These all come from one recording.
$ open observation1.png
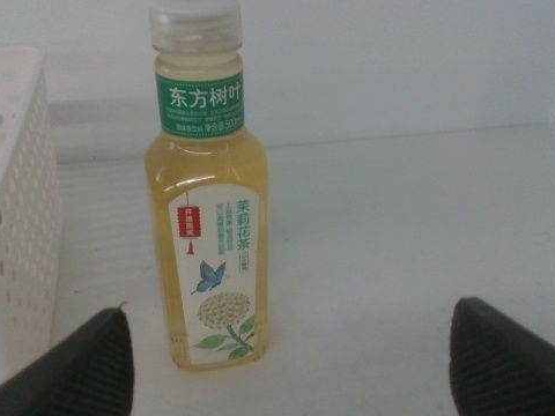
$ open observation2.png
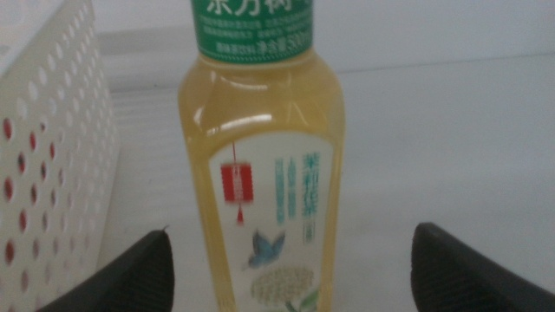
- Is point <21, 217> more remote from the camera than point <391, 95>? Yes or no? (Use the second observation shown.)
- no
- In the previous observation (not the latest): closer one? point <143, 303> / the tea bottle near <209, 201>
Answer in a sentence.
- Between point <143, 303> and the tea bottle near <209, 201>, the one closer to the camera is the tea bottle near <209, 201>.
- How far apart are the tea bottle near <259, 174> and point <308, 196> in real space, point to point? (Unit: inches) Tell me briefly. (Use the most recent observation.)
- Straight-line distance, the tea bottle near <259, 174> to point <308, 196>: 0.9 inches.
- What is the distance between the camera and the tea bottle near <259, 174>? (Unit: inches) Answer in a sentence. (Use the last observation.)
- Looking through the camera, the tea bottle near <259, 174> is about 5.2 inches away.
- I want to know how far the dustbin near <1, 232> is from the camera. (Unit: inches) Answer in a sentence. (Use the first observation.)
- From the look of it, the dustbin near <1, 232> is 8.9 inches from the camera.
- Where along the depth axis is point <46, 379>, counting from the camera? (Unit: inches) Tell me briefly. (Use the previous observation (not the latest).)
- The distance between the lens and point <46, 379> is 3.3 inches.
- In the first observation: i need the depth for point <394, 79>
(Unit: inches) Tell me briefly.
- Point <394, 79> sits 22.6 inches from the camera.
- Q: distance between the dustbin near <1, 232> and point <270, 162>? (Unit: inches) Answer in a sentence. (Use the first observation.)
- Going straight from the dustbin near <1, 232> to point <270, 162> covers 13.8 inches.
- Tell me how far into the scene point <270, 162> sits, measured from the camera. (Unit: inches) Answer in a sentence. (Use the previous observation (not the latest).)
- The estimated depth of point <270, 162> from the camera is 21.8 inches.
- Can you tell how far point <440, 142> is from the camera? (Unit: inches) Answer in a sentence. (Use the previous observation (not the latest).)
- Relative to the camera, point <440, 142> sits at a depth of 23.2 inches.
